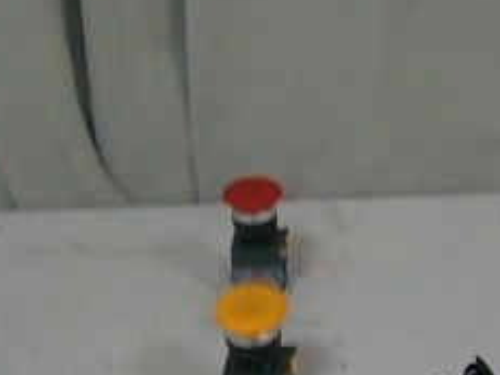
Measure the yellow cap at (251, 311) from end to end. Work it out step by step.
Actual size ≈ 3.6 cm
Edges: (215, 311), (286, 311)
Size in pixels = 286 - 215 = 71 px
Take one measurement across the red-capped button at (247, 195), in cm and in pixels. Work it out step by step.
Actual size ≈ 3.5 cm
Edges: (224, 195), (280, 195)
Size in pixels = 280 - 224 = 56 px
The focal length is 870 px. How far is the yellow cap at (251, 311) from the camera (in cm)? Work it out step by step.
Distance from the camera = focal length × actual size / size in pixels = 870 × 3.6 / 71 = 44.1 cm
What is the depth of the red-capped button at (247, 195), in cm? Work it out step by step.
Distance from the camera = focal length × actual size / size in pixels = 870 × 3.5 / 56 = 54.4 cm
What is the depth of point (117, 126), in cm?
62.5
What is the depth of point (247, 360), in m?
0.438
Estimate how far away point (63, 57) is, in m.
0.587
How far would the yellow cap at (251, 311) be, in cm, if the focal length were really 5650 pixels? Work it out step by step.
Distance from the camera = focal length × actual size / size in pixels = 5650 × 3.6 / 71 = 286.5 cm
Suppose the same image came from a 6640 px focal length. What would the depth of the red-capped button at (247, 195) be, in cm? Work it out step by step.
Distance from the camera = focal length × actual size / size in pixels = 6640 × 3.5 / 56 = 415.0 cm
